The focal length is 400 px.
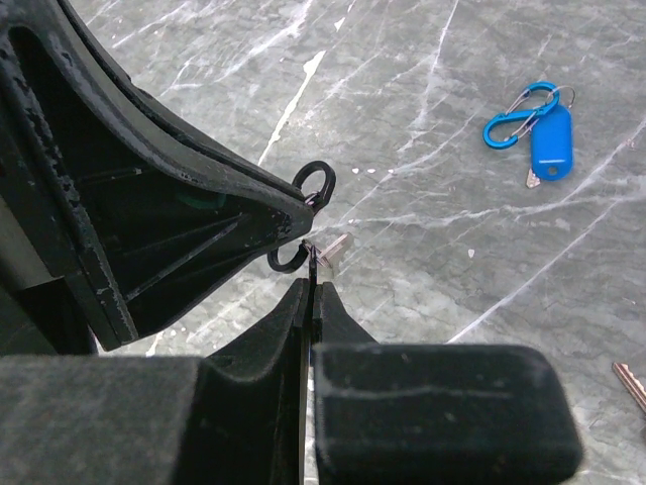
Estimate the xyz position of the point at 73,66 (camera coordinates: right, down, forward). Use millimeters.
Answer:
(-44, -30, 68)

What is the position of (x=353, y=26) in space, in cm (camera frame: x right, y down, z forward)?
(1.7, -15.8, 29.3)

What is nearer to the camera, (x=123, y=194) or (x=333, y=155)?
(x=123, y=194)

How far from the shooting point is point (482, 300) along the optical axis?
0.779 feet

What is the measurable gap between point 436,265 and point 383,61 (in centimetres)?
15.0

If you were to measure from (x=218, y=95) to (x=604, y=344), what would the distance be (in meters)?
0.31

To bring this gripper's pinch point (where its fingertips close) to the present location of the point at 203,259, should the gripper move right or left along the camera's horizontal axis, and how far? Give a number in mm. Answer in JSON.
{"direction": "left", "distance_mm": 38}

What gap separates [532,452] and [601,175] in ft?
0.83

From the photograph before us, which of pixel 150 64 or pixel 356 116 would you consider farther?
pixel 150 64

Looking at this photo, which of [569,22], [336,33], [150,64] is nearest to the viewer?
[569,22]

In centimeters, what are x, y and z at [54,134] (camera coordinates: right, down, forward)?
(-5.2, -2.0, 7.4)

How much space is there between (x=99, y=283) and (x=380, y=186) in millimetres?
199

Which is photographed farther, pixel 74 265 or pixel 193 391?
pixel 74 265

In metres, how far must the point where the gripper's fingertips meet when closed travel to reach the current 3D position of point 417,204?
0.13

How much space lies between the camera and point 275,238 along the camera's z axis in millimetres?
154

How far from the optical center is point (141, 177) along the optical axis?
9.5 cm

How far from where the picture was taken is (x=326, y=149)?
0.926ft

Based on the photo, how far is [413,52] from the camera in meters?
0.28

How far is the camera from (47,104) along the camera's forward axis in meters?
0.07

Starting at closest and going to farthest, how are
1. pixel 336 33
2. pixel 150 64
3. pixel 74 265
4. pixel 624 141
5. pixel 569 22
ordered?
pixel 74 265, pixel 624 141, pixel 569 22, pixel 336 33, pixel 150 64

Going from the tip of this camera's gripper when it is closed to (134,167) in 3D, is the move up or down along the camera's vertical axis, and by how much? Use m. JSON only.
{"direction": "up", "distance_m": 0.033}

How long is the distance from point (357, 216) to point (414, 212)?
0.04 m

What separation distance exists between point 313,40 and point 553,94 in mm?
173

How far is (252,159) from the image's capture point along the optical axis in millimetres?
297

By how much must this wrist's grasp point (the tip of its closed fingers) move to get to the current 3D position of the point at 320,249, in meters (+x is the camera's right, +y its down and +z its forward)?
(-0.004, -0.010, 0.121)

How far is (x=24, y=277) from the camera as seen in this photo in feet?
0.26

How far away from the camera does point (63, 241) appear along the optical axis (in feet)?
0.27
